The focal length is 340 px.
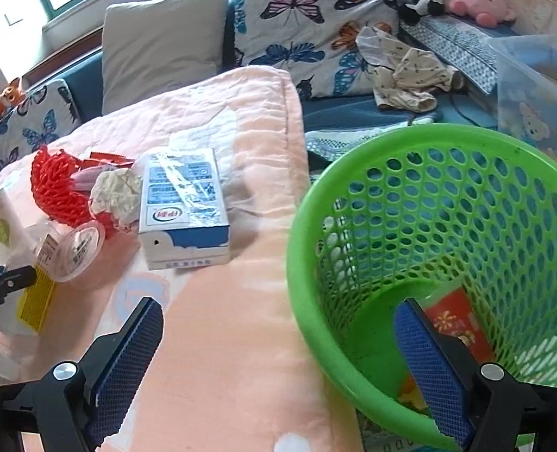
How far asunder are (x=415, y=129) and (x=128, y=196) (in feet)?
0.848

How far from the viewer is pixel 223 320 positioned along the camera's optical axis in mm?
220

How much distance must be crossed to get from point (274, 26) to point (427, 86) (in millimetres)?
547

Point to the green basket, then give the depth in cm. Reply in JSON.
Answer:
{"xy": [455, 242], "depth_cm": 35.9}

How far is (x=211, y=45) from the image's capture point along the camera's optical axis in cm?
105.5

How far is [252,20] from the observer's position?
0.997 metres

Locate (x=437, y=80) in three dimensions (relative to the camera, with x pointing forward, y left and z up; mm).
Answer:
(834, -467, 421)

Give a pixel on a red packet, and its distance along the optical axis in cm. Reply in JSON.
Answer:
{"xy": [452, 318], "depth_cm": 32.7}

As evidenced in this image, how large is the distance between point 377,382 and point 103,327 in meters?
0.310

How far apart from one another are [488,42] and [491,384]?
754mm

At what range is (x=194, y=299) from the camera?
0.785 feet

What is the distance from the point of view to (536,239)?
0.262 meters

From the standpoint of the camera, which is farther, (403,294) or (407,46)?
(407,46)

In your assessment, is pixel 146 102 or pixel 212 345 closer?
pixel 212 345

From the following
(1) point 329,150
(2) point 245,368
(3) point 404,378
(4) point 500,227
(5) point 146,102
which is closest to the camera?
(2) point 245,368

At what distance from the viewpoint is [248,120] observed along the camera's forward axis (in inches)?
15.41

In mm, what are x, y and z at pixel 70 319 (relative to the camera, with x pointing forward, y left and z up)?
(252, 187, -87)

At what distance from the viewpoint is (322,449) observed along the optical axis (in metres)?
0.149

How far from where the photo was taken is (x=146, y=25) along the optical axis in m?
0.986
